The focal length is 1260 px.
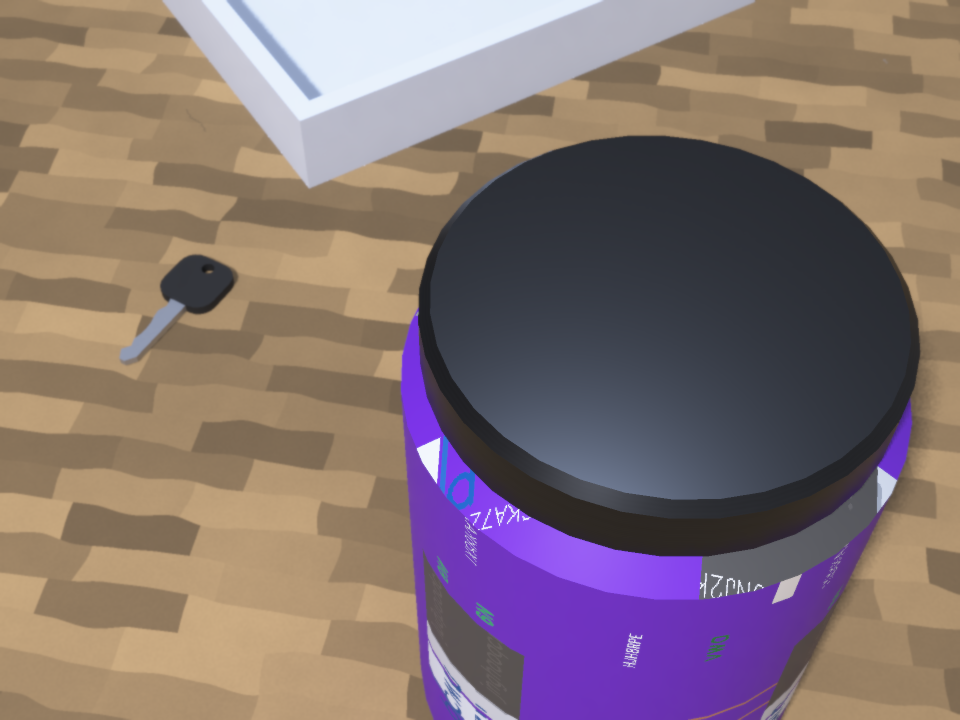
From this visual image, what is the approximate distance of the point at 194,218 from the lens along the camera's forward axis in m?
0.408

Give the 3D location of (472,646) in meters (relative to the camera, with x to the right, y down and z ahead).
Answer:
(-0.001, 0.054, 0.236)

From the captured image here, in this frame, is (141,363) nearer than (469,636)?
No

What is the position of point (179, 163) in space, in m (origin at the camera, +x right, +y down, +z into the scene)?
(-0.101, -0.066, 0.424)

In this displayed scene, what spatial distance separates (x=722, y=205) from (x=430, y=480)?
6.9cm

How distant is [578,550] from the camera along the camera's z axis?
0.637 feet

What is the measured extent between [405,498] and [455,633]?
0.105 meters

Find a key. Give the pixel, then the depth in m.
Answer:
(182, 298), 0.383 m

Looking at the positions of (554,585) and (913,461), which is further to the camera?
(913,461)

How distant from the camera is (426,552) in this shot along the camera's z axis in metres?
0.233

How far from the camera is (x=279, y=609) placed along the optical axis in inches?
12.70

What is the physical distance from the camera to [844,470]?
186 millimetres

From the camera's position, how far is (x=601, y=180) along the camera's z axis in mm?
221

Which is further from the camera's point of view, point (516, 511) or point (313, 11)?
point (313, 11)

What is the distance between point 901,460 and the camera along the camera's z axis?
0.208 meters

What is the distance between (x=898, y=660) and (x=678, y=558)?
0.493 ft

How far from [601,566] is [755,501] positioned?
0.027 meters

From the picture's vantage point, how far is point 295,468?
349 millimetres
